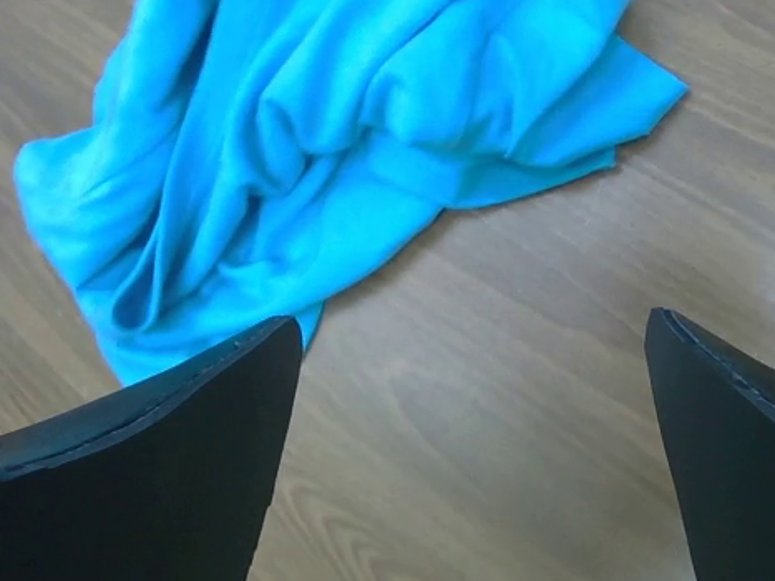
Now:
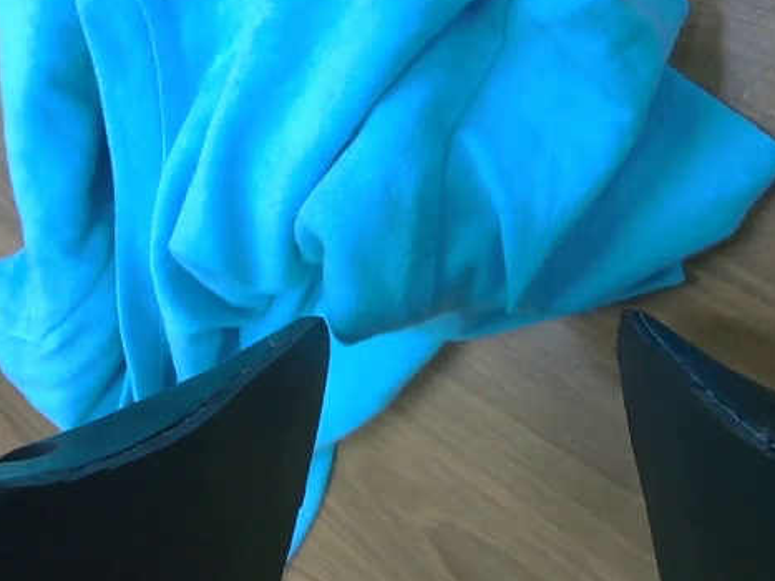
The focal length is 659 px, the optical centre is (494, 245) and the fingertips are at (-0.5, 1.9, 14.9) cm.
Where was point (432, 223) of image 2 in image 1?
[470, 86]
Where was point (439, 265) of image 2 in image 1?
[471, 111]
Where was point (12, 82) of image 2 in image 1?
out of view
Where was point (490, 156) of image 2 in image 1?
[513, 50]
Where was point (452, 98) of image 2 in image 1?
[492, 14]
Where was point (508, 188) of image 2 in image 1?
[522, 70]
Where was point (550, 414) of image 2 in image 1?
[509, 274]
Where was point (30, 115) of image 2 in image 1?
out of view
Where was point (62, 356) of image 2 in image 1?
[102, 208]
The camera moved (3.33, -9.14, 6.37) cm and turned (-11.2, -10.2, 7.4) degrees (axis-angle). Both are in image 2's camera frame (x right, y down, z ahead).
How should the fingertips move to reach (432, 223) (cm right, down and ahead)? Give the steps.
Same point in image 1: (470, 86)
Lens distortion: small
With the camera's turn undone = (470, 86) rotated by (11.2, 10.2, -7.4) degrees = (560, -64)
Disparity in y = -64 − 223 = -287 px
Pixels from centre = -64 − 245 = -309 px
Depth = (focal length × move down − pixels from centre × move ahead) / disparity = (659 × (-9.14) − (-309) × 6.37) / (-287) = (-6023.26 − (-1968.33)) / (-287) = -4054.93 / (-287) = 14.1 cm
Right of the camera = (x − centre x) × depth / focal length = (432 − 494) × 14.1 / 659 = -1.3 cm
Down from the camera = (y − centre y) × depth / focal length = (223 − 245) × 14.1 / 659 = -0.5 cm
Offset = (right, down, depth) − fingertips = (-1.3, -0.5, 14.1) − (-0.5, 1.9, 14.9) = (-0.8, -2.4, -0.8) cm
Between the fingers? no
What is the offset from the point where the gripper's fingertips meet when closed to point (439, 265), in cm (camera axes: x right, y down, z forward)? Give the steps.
Same point in image 1: (471, 111)
Lens distortion: small
With the camera's turn undone = (471, 111) rotated by (11.2, 10.2, -7.4) degrees = (564, -36)
Disparity in y = -36 − 265 = -301 px
Pixels from centre = -36 − 245 = -281 px
Depth = (focal length × move down − pixels from centre × move ahead) / disparity = (659 × (-9.14) − (-281) × 6.37) / (-301) = (-6023.26 − (-1789.97)) / (-301) = -4233.29 / (-301) = 14.1 cm
Right of the camera = (x − centre x) × depth / focal length = (439 − 494) × 14.1 / 659 = -1.2 cm
Down from the camera = (y − centre y) × depth / focal length = (265 − 245) × 14.1 / 659 = 0.4 cm
Offset = (right, down, depth) − fingertips = (-1.2, 0.4, 14.1) − (-0.5, 1.9, 14.9) = (-0.7, -1.5, -0.8) cm
Between the fingers? maybe
